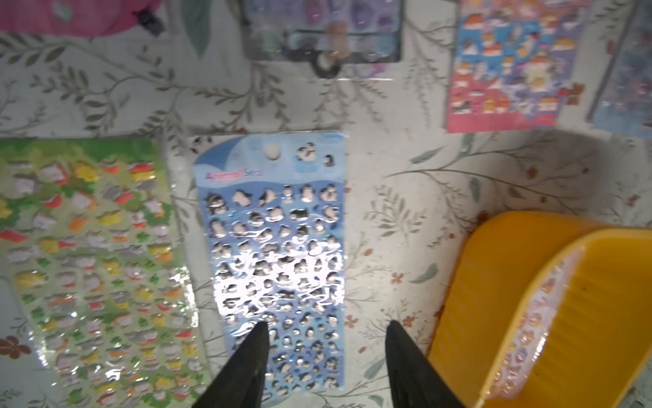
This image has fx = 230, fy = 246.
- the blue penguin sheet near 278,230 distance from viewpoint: 164 millimetres.
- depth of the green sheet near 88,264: 145 millimetres.
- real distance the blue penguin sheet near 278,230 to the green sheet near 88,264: 120 millimetres.
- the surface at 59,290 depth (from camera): 147 millimetres.
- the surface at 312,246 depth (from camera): 172 millimetres.
